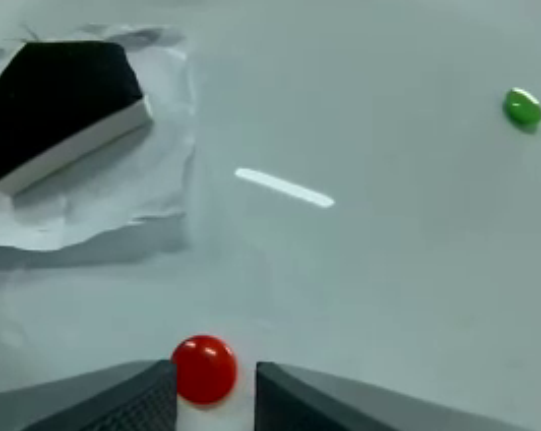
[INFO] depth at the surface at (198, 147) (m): 0.17
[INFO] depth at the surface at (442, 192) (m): 0.16
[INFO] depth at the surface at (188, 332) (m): 0.13
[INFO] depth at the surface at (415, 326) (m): 0.14
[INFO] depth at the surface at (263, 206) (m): 0.16
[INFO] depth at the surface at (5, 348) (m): 0.12
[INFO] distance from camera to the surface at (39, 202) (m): 0.15
